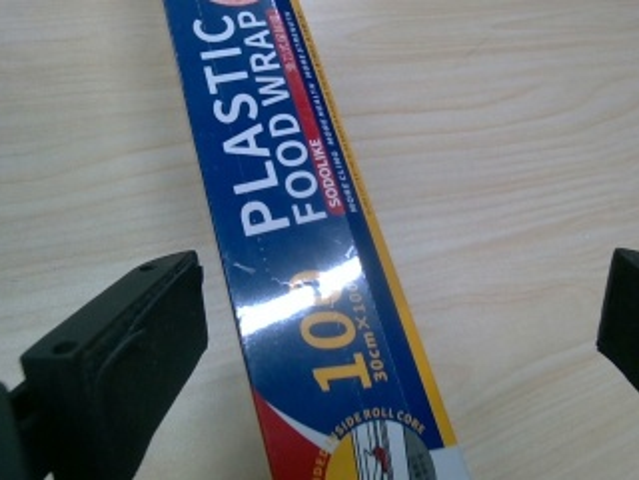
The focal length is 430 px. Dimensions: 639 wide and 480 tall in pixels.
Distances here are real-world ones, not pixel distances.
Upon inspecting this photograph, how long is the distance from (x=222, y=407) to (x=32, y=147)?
0.425 feet

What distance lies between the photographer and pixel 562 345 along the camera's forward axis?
0.19 meters

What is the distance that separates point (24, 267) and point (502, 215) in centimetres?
20.6

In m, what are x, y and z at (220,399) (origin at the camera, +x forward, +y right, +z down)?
(0.161, -0.036, 0.058)

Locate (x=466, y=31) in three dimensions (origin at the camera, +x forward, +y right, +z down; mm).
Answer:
(258, 91, -129)

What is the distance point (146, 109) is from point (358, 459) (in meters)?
0.17

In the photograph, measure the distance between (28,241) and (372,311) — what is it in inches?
5.27

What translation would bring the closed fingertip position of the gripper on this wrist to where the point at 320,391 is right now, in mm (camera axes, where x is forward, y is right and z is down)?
(5, -20, 34)

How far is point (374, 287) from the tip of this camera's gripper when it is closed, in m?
0.02

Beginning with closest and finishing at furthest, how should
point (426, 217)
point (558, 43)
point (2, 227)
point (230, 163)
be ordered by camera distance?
point (230, 163) < point (2, 227) < point (426, 217) < point (558, 43)

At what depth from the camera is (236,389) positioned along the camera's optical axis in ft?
0.54

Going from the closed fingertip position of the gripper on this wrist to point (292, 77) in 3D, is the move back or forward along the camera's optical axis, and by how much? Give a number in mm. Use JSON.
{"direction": "forward", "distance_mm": 39}

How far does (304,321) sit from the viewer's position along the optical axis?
12.2 cm

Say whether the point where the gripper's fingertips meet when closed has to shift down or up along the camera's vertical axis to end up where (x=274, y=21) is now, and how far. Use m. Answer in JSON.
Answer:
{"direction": "up", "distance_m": 0.086}

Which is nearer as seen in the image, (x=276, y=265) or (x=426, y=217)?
(x=276, y=265)

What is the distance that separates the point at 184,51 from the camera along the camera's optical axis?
5.96 inches

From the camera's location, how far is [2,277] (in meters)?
0.17

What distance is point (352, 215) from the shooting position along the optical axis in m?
0.14

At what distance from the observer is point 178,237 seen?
0.594 ft

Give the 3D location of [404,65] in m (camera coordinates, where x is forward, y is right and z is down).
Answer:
(0.238, 0.048, -0.098)

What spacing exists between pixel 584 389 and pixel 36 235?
0.24 m

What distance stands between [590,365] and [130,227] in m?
0.21

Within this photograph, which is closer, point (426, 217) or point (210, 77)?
point (210, 77)

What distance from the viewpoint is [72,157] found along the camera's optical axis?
186mm

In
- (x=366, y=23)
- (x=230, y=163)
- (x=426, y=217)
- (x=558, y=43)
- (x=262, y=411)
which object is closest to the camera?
(x=262, y=411)

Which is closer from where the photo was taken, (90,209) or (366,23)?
(90,209)

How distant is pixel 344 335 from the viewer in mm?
121
